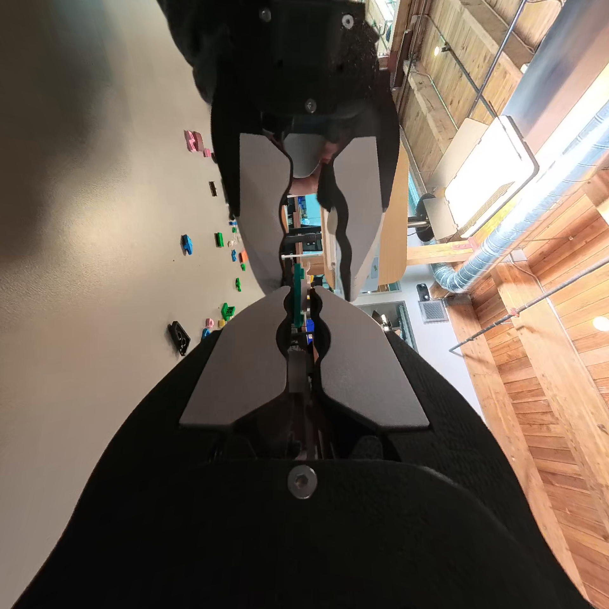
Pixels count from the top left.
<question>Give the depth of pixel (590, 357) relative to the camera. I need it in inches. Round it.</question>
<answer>roughly 97 in</answer>
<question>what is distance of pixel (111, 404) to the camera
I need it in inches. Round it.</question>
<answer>roughly 5 in</answer>
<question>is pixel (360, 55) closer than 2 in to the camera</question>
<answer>no</answer>
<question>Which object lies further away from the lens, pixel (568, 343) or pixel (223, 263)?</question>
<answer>pixel (568, 343)</answer>
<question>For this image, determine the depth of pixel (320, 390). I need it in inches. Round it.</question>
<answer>roughly 3 in</answer>
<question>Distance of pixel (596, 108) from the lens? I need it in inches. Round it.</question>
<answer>roughly 69 in</answer>
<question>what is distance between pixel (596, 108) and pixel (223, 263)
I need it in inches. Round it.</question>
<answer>roughly 112 in</answer>
